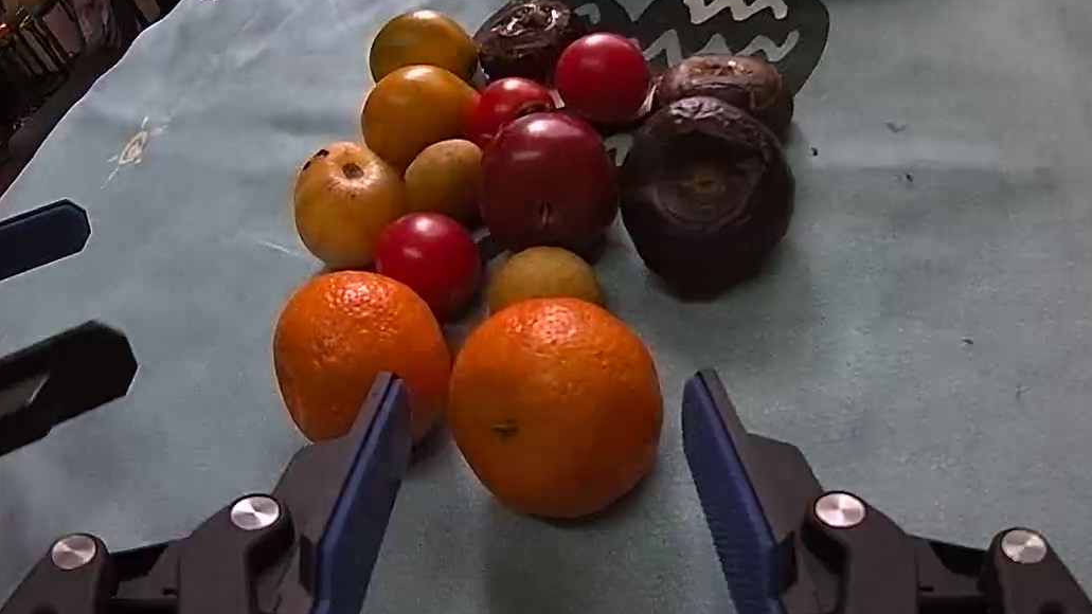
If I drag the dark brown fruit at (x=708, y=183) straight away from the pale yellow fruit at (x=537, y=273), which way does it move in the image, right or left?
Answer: right
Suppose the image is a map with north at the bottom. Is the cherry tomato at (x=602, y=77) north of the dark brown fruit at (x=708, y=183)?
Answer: no
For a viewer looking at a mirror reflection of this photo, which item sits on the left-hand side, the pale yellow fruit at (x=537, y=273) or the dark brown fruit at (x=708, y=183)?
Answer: the dark brown fruit
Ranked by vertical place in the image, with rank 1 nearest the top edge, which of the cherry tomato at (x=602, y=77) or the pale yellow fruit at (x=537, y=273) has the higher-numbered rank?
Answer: the pale yellow fruit
